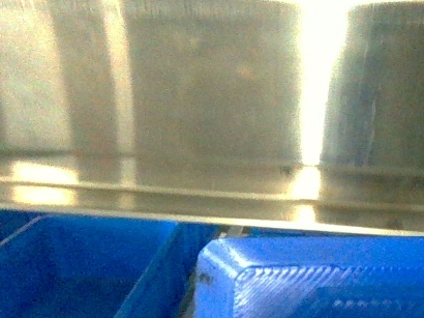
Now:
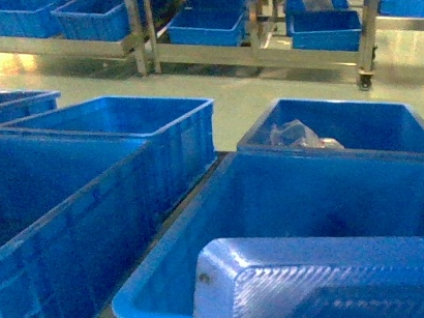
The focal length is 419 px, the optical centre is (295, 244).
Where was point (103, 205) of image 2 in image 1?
[153, 288]
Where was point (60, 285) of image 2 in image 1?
out of view
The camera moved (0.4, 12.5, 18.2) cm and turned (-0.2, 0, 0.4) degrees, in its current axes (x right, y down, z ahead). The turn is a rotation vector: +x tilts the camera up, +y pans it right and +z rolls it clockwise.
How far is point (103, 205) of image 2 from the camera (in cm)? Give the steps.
In image 1: (153, 288)
Lens distortion: small
Corrected for the turn = (153, 288) rotated by (0.2, 0, -0.4) degrees = (153, 288)
Parallax in y = 288 - 205 = 83 px
Pixels from centre = 288 - 244 = 44 px
Depth = (focal length · move down - pixels from centre · move ahead) / parallax = (419 · 12.5 - 44 · 18.2) / 83 = (5237.5 - 800.8) / 83 = 4436.7 / 83 = 53.5 cm
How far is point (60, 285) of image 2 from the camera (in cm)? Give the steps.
In image 1: out of view, so can't triangulate
Depth by eye ≈ 45.2 cm
